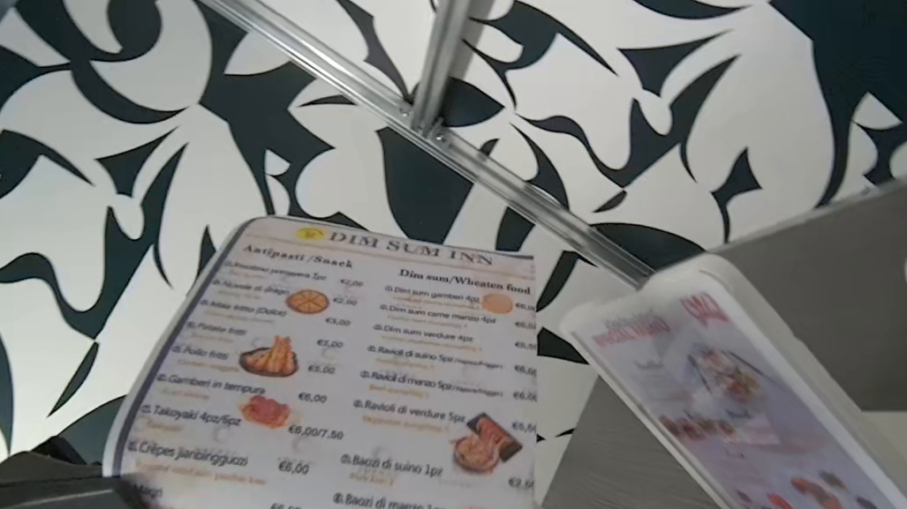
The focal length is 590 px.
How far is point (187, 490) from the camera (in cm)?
19.0
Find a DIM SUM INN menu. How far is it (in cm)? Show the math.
Position in the image: (352, 443)
Edges: (115, 427), (533, 496)
Apparent size = √((533 - 115)² + (496 - 427)²) = 424 px
Actual size ≈ 13.8 cm
Depth = focal length × actual size / apparent size = 590 × 13.8 / 424 = 19.2 cm
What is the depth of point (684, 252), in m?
0.852
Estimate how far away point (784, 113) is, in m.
0.548
